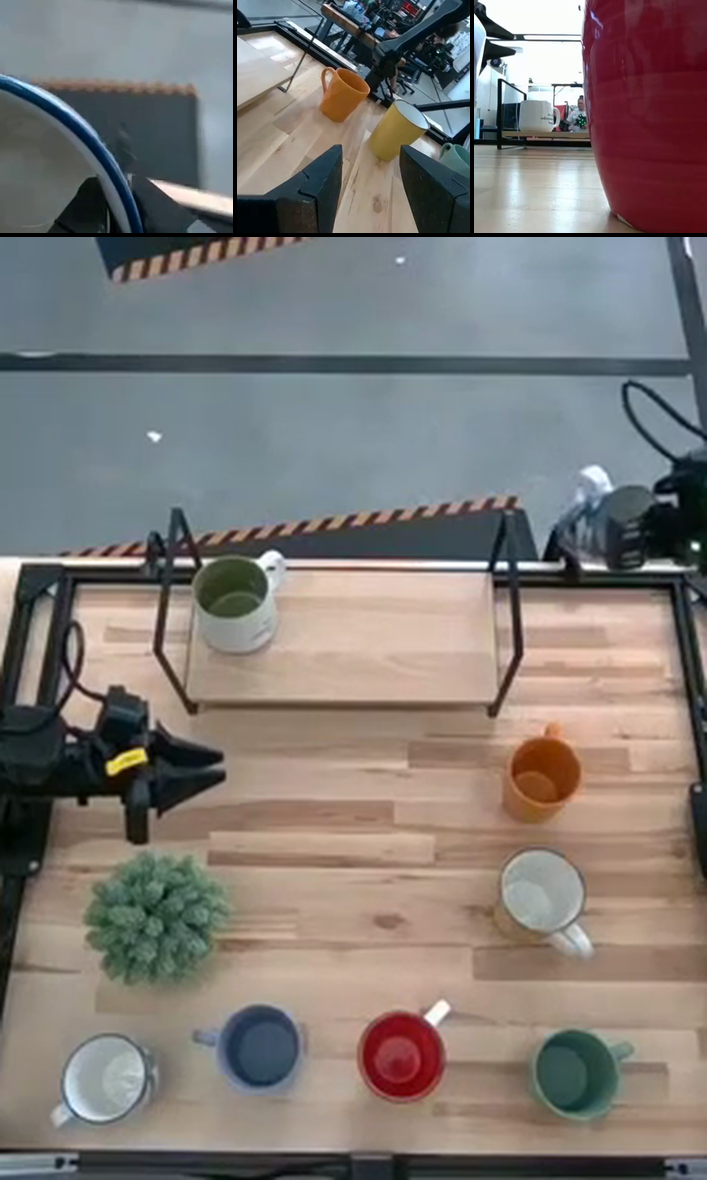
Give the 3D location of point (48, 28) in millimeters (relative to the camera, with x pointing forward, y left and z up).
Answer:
(1725, 330, 421)

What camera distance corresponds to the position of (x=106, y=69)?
1.576m

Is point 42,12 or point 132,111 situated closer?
point 132,111

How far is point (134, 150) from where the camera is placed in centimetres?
131.9

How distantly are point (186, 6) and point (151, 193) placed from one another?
5.921ft

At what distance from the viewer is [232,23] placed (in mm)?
1710

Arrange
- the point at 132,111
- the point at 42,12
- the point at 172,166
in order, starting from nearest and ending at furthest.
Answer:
the point at 172,166
the point at 132,111
the point at 42,12

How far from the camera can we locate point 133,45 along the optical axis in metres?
1.652

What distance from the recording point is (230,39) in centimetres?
165.9

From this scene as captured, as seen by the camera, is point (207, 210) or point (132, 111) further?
point (132, 111)

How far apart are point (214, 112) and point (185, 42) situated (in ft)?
1.266

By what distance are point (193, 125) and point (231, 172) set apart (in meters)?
0.216

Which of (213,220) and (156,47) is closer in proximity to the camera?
(213,220)

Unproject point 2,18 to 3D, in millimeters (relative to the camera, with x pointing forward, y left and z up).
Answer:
(1779, 577, 496)

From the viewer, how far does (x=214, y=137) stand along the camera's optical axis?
1.384m

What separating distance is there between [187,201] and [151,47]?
1.334 meters

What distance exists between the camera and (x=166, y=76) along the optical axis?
1.549 metres

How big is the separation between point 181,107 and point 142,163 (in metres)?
0.294

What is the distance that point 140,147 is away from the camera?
52.06 inches

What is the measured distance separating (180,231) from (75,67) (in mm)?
1543

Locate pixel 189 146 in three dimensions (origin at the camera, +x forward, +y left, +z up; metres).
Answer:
(1.331, -0.262, -0.112)

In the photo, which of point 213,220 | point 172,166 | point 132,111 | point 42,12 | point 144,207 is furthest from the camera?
point 42,12

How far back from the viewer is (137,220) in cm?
8.2
